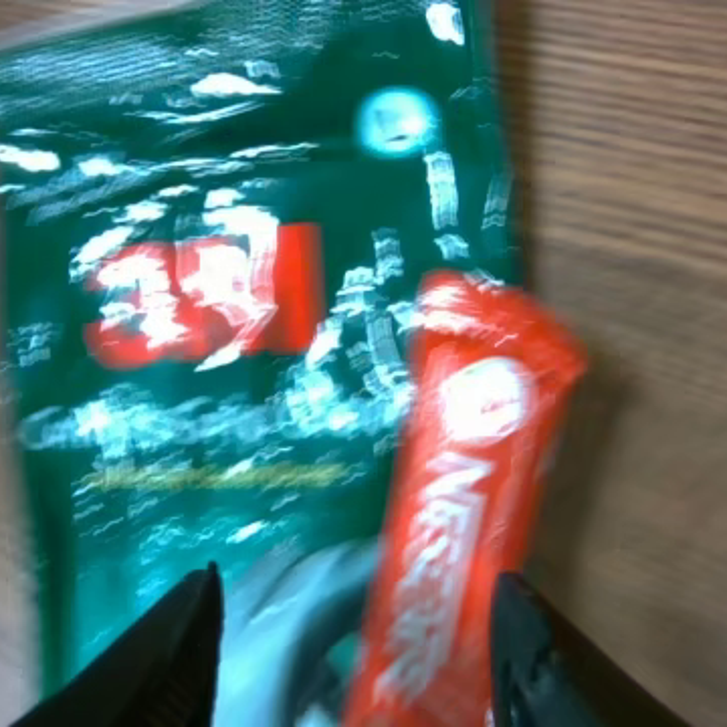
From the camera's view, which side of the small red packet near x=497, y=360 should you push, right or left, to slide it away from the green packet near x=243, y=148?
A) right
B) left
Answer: B
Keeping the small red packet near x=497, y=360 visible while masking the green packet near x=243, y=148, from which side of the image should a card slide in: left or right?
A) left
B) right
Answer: A
